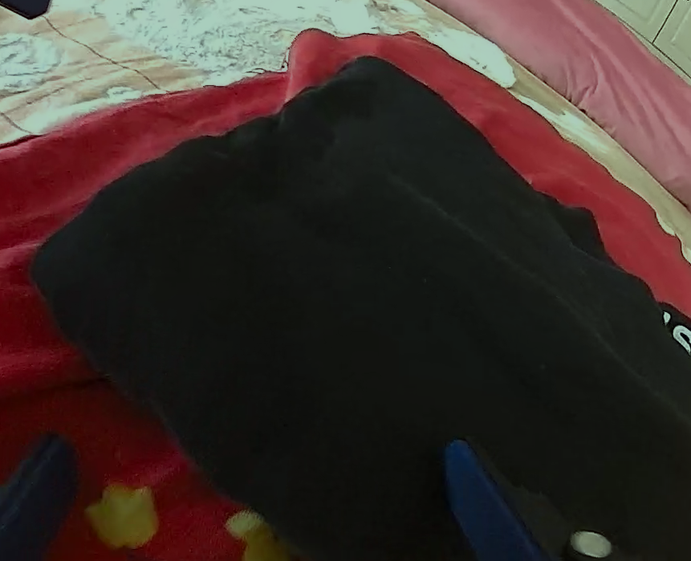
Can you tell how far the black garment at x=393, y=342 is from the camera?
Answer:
5.1 inches from the camera.
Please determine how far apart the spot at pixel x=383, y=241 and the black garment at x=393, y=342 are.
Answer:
Looks like 1.5 inches.
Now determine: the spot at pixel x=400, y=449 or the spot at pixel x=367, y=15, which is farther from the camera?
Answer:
It's the spot at pixel x=367, y=15.
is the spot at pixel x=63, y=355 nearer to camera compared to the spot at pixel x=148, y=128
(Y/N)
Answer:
Y
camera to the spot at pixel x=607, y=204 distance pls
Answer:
The spot at pixel x=607, y=204 sits about 13.8 inches away.
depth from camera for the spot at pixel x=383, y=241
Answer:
I'd estimate 6.1 inches.
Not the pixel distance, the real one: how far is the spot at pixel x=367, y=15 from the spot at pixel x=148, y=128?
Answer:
Around 14.0 inches, point to point.
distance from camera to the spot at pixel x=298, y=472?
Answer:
Its depth is about 4.0 inches.
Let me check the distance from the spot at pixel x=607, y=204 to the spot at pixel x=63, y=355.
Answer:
The distance is about 15.0 inches.
